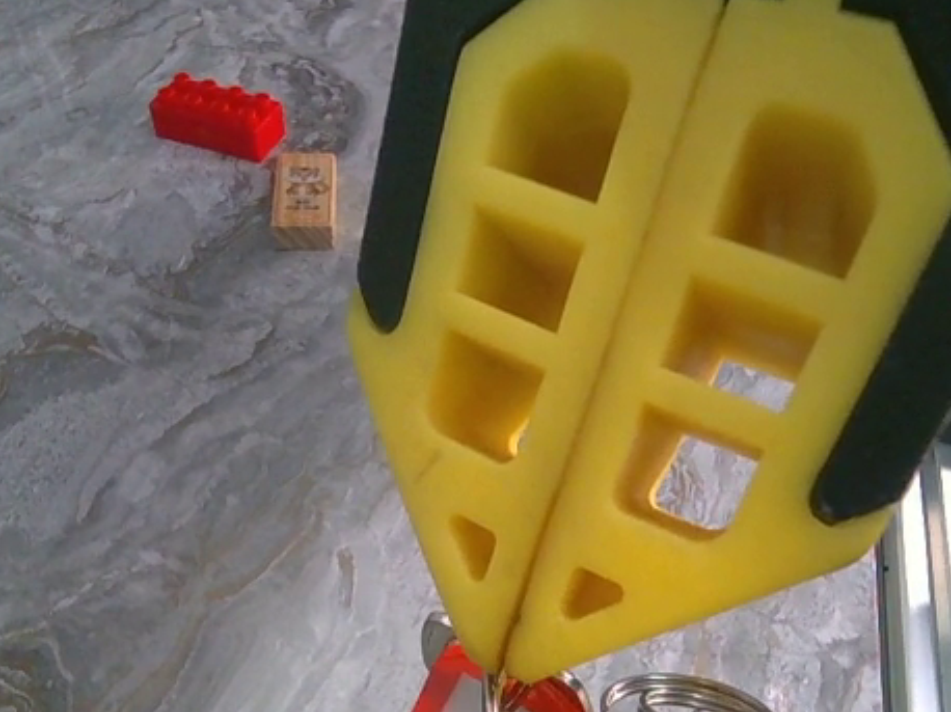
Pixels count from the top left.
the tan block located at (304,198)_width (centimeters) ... 3
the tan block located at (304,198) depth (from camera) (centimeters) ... 40
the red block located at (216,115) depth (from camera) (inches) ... 17
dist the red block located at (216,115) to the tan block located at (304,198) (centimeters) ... 8
